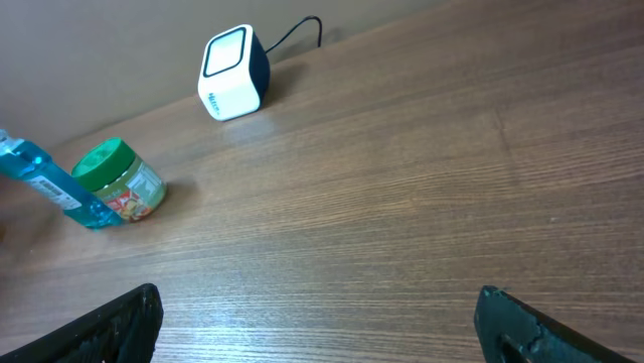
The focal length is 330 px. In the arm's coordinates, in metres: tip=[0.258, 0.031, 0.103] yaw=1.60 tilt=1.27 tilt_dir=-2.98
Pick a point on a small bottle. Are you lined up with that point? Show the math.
Small bottle: at (27, 165)
Spot straight below the gripper: below the image
Gap right in the image ≈ -0.354 m
Gap up in the image ≈ 0.222 m
Image right, in the arm's axes = (cos(yaw), sin(yaw)) = (cos(1.60), sin(1.60)) = (-0.029, 1.000)
Image up, in the arm's axes = (-sin(yaw), cos(yaw)) = (-1.000, -0.029)
Move = gap right * image right + gap up * image up = -0.354 * (-0.029, 1.000) + 0.222 * (-1.000, -0.029) = (-0.212, -0.360) m
New position = tip + move = (0.258, 0.031) + (-0.212, -0.360) = (0.046, -0.329) m
Distance to move = sqrt((-0.212)^2 + (-0.360)^2) = 0.418 m
Lined up (within 0.02 m)? 0.418 >= 0.02, so no
